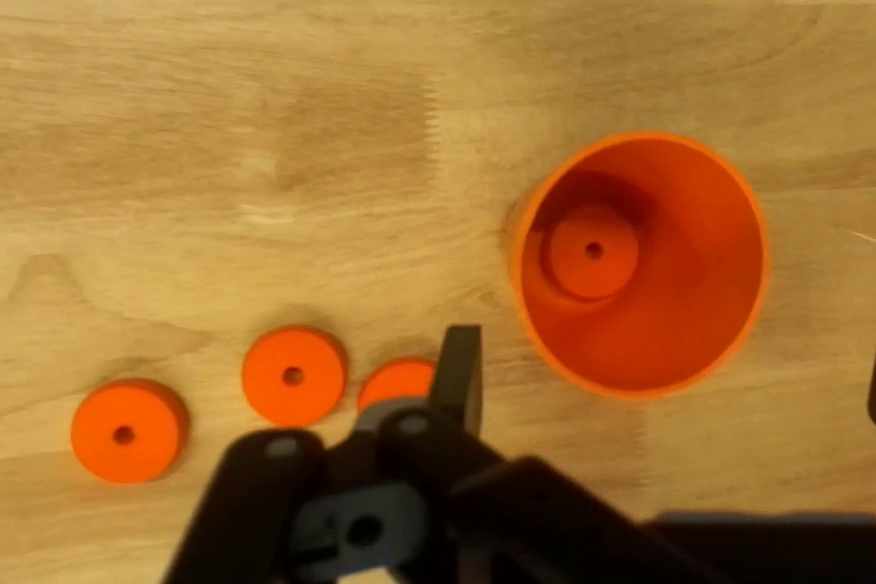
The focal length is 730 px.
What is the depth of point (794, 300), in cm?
31.6
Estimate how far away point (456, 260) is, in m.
0.283
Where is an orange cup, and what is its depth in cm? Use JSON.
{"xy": [636, 230], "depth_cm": 28.6}
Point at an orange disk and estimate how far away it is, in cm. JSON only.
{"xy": [128, 434], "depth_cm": 26.1}
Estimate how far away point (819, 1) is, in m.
0.302
